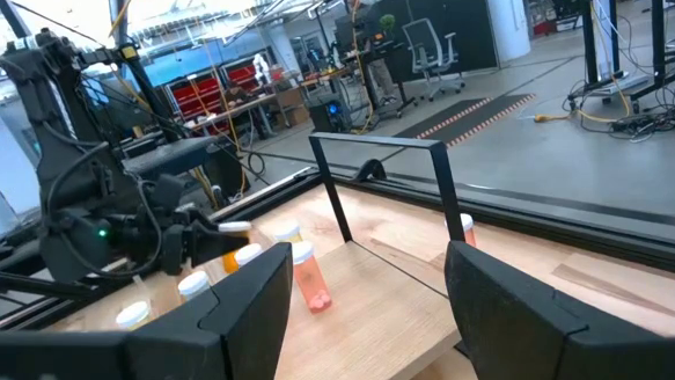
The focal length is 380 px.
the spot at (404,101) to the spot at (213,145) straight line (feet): 10.3
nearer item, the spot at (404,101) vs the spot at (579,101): spot at (579,101)
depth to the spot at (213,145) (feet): 4.0
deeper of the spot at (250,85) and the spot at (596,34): spot at (250,85)
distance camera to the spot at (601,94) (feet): 8.3
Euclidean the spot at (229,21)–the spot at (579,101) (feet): 11.7
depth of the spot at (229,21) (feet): 13.7
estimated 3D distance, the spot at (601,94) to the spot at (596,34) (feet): 1.3
